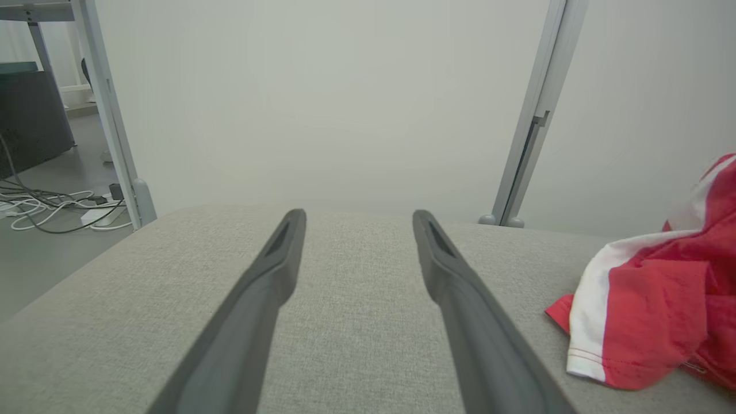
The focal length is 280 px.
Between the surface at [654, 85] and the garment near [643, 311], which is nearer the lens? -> the garment near [643, 311]
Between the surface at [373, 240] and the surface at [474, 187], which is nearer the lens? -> the surface at [373, 240]
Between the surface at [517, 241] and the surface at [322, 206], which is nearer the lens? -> the surface at [517, 241]
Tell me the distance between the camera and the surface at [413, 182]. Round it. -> 70 centimetres
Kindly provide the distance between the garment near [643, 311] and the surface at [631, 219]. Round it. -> 65 centimetres
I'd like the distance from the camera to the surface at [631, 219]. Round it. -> 68 centimetres
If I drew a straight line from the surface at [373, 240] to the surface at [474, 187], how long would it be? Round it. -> 42 centimetres
